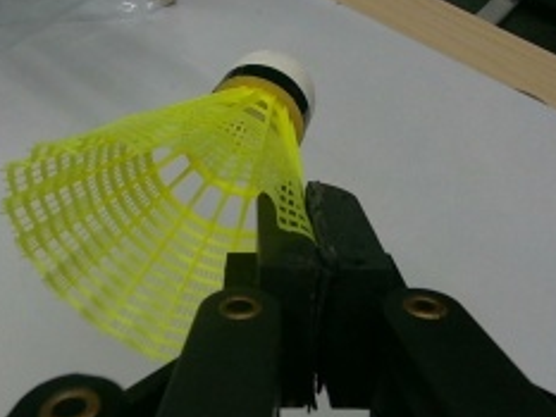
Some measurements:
further back: the spot at pixel 404,175 or the spot at pixel 514,5 - the spot at pixel 514,5
depth to the yellow shuttlecock at pixel 161,206 - 0.157 metres
estimated depth of the spot at pixel 347,380 - 0.083 metres
the spot at pixel 8,380 z-depth - 0.200 metres
